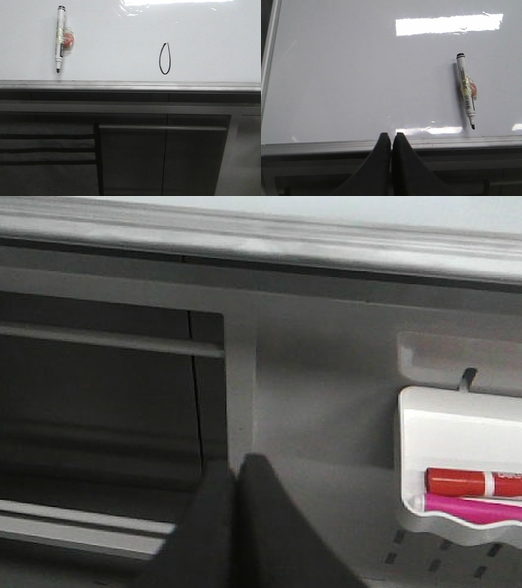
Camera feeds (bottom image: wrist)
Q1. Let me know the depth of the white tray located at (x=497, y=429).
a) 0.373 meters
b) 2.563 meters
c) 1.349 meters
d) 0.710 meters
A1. a

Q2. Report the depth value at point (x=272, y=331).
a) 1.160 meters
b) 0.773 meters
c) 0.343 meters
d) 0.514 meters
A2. c

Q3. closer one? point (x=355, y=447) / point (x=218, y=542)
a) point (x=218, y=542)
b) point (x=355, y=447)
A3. a

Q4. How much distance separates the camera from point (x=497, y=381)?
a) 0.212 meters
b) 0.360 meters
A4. b

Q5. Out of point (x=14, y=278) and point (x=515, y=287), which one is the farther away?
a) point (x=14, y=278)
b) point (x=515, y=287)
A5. a

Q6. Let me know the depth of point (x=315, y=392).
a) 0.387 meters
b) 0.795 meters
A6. a

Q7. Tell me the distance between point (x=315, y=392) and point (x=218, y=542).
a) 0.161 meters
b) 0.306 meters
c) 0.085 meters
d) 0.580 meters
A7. b

